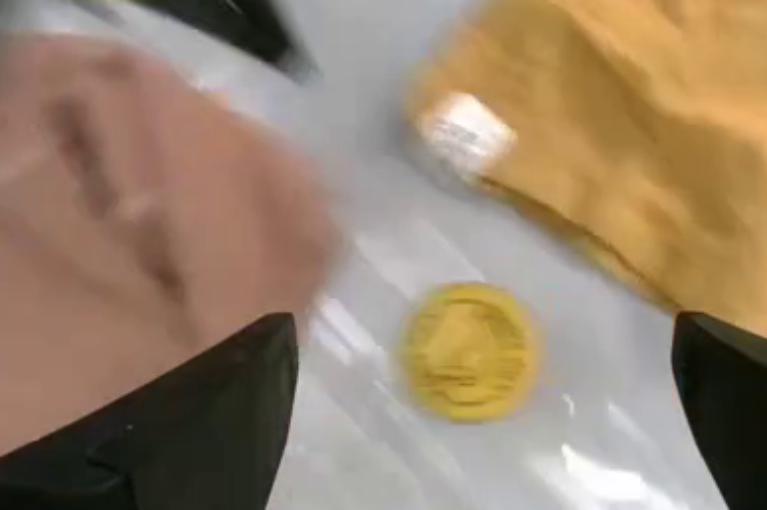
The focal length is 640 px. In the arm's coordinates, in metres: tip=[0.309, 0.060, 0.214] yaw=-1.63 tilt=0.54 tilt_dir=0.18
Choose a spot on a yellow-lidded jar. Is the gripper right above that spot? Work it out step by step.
Yellow-lidded jar: at (469, 350)
Spot straight below the gripper: (514, 334)
Offset right in the image ≈ -0.024 m
Offset up in the image ≈ -0.008 m
Image right, in the arm's axes = (cos(yaw), sin(yaw)) = (cos(-1.63), sin(-1.63)) = (-0.059, -0.998)
Image up, in the arm's axes = (-sin(yaw), cos(yaw)) = (0.998, -0.059)
Move = offset right × image right + offset up × image up = -0.024 × (-0.059, -0.998) + (-0.008) × (0.998, -0.059) = (-0.007, 0.024) m
Target = tip + move = (0.309, 0.060) + (-0.007, 0.024) = (0.302, 0.084) m
Distance to move = √((-0.007)² + 0.024²) = 0.025 m
Lined up (within 0.02 m)? 0.025 ≥ 0.02, so no
